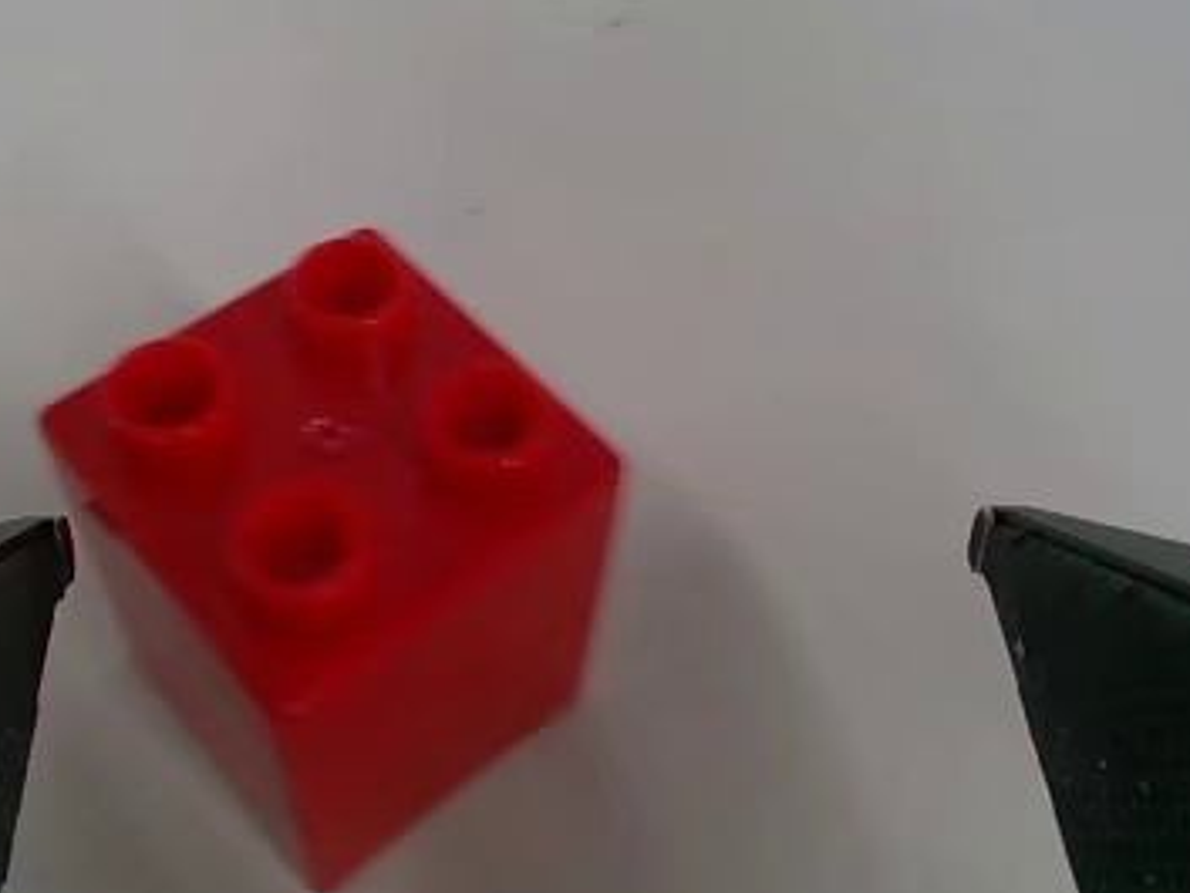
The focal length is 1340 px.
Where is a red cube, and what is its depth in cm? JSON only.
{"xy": [345, 527], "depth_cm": 9.8}
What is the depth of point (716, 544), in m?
0.140
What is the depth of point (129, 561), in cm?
10.5
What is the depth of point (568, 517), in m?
0.103
